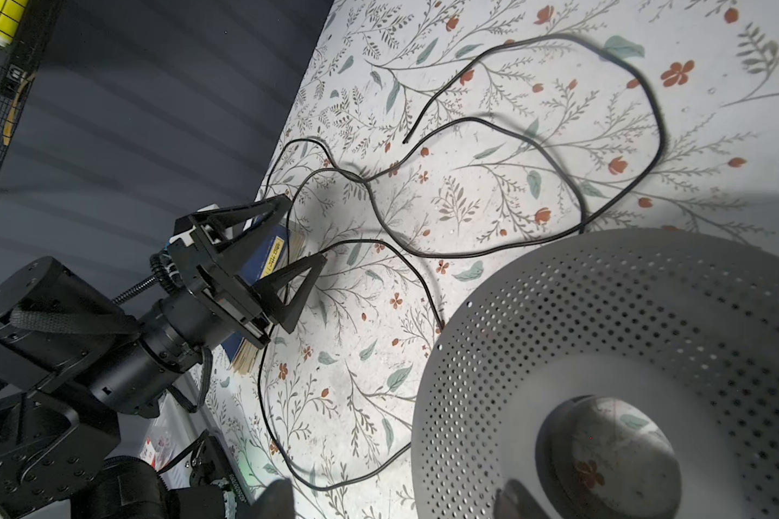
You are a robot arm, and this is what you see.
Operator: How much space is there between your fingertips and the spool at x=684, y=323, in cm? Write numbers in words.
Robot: Fourteen centimetres
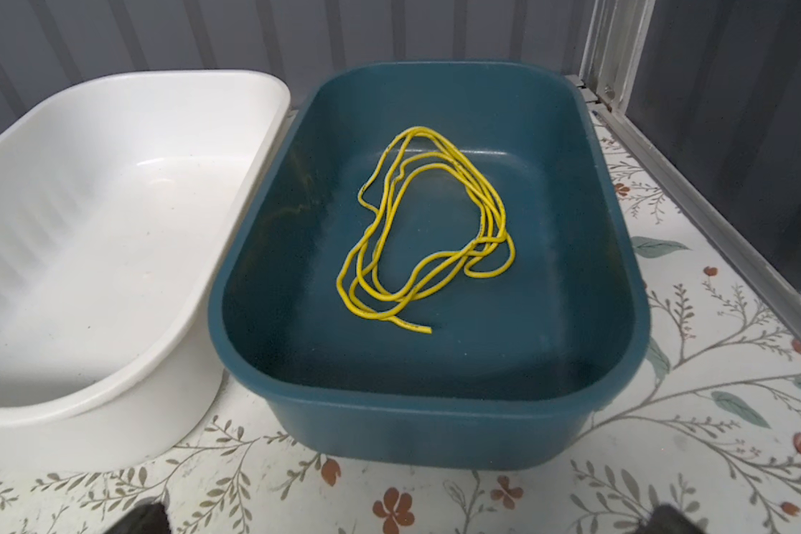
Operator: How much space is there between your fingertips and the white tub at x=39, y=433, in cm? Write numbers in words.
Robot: Fourteen centimetres
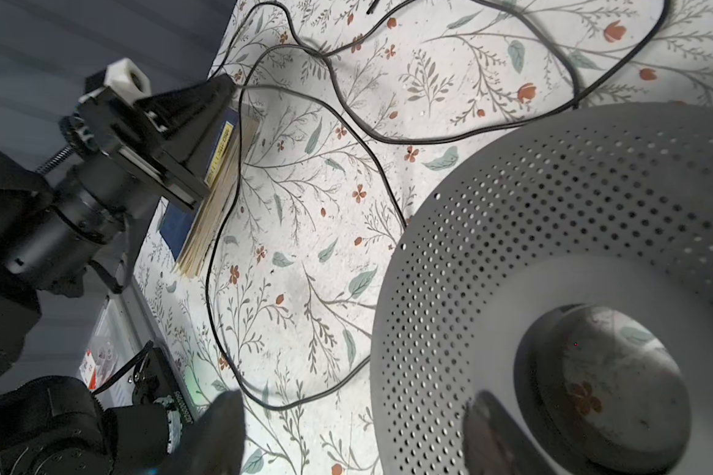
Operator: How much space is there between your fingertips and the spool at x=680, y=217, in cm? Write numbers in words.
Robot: Twelve centimetres
